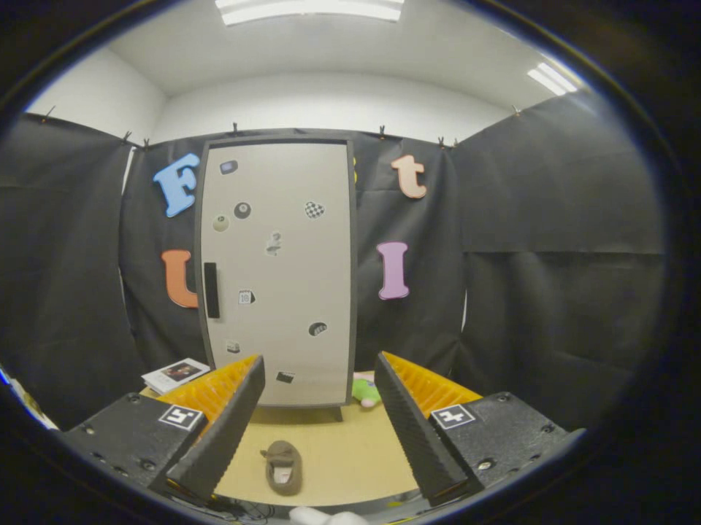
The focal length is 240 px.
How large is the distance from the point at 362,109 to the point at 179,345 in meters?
1.86

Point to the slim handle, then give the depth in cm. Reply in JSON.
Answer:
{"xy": [211, 289], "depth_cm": 45.6}

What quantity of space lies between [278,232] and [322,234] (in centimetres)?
9.5

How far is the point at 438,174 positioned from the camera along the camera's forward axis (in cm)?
125.7

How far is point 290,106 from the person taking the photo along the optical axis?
43.83 inches

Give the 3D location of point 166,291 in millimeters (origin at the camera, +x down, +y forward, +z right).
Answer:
(154, 902, -880)

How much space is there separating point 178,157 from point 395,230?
1.25m

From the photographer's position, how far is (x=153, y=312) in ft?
2.82

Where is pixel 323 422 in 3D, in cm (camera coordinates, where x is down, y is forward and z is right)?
(50.2, 51.2, -5.3)

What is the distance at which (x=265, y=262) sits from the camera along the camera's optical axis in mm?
486

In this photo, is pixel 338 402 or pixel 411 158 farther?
pixel 411 158

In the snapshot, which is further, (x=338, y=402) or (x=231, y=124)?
(x=231, y=124)

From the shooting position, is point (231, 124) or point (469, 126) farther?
point (469, 126)

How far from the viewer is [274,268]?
1.608 feet

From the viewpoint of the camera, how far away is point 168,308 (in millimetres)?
890

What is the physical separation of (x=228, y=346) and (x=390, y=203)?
103.0 centimetres

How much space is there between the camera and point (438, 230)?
1.25 m

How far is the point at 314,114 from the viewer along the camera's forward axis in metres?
1.14
